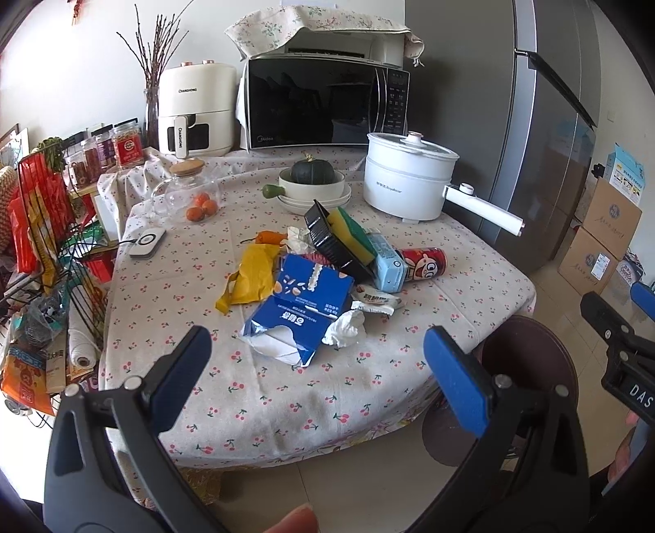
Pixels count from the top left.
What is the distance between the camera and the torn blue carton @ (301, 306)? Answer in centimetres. Around 31 centimetres.
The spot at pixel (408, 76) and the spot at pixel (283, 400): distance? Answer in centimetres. Around 79 centimetres.
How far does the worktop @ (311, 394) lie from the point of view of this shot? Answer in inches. 9 inches or so.
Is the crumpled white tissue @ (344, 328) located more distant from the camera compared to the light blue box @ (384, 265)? no
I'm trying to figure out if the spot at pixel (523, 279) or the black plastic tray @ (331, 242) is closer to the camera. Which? The black plastic tray @ (331, 242) is closest.
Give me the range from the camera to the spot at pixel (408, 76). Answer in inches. Its depth is about 21 inches.
